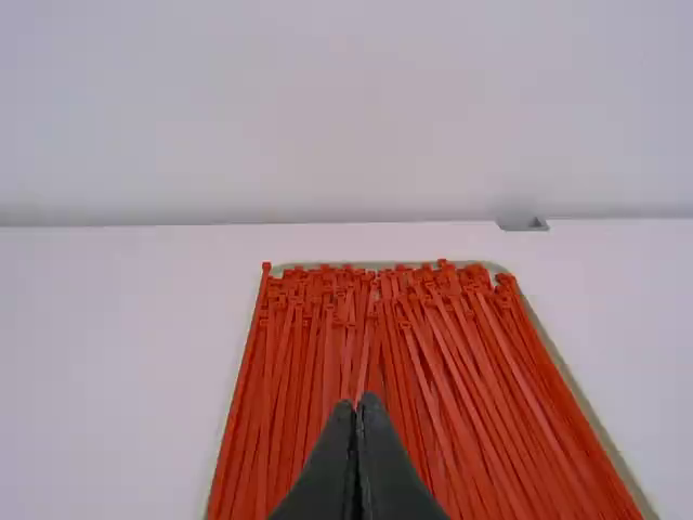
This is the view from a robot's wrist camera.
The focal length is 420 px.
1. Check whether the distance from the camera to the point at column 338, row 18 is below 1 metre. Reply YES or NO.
YES
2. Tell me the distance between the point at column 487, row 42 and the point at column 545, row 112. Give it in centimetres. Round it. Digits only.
12
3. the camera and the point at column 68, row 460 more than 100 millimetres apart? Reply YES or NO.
YES
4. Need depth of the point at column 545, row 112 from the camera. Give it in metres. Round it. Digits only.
0.52
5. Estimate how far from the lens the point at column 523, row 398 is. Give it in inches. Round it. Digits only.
12
